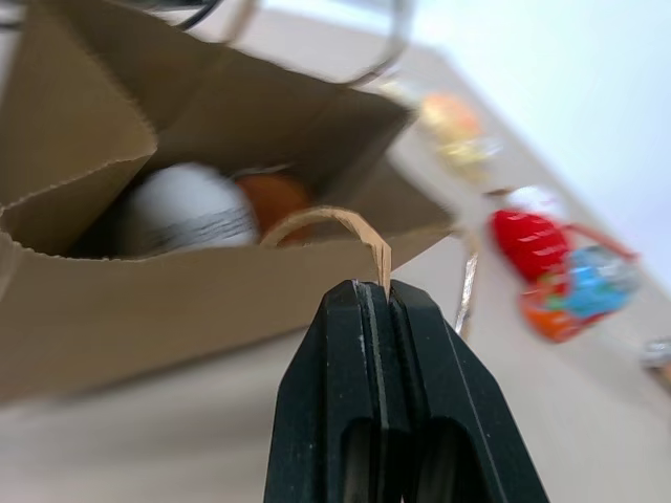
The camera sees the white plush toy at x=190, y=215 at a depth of 0.20 meters.
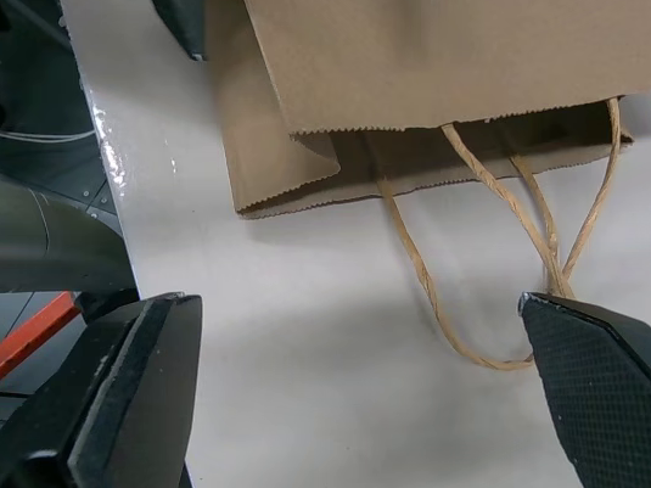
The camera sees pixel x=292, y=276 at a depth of 0.19 meters.
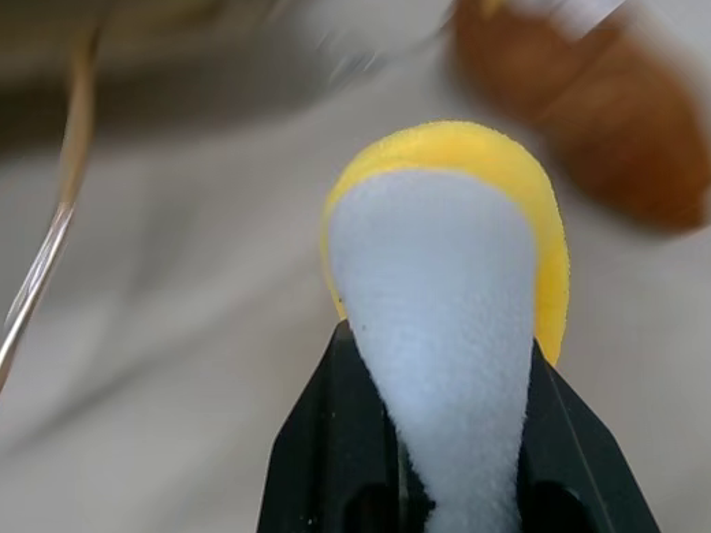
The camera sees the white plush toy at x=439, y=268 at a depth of 0.07 meters.
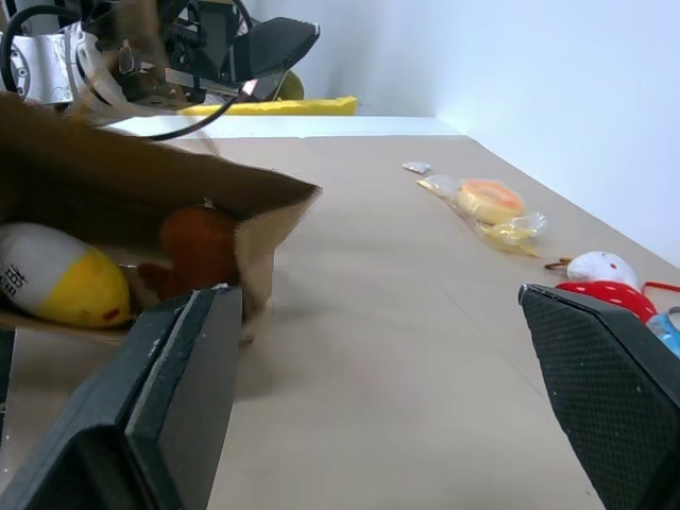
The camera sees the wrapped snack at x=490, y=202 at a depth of 0.57 meters.
